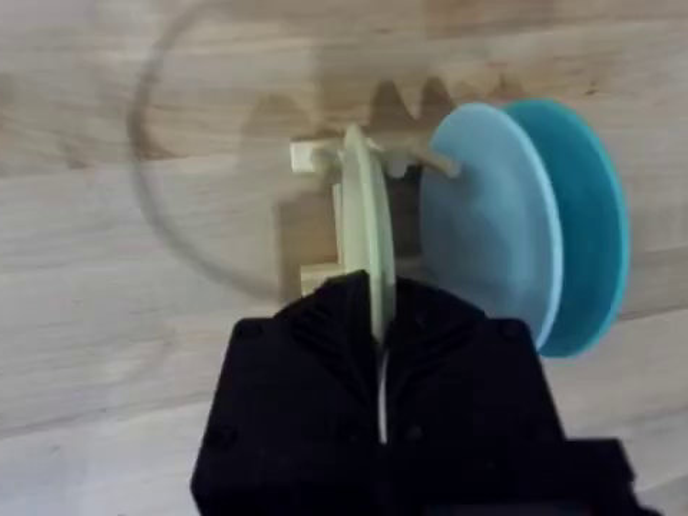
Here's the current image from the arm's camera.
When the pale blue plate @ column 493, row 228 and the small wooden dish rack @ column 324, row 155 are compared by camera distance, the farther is the small wooden dish rack.
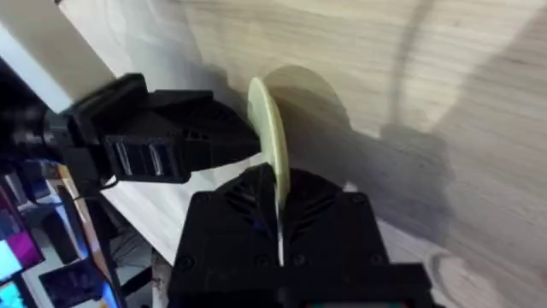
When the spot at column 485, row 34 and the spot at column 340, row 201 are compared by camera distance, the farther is the spot at column 340, row 201.
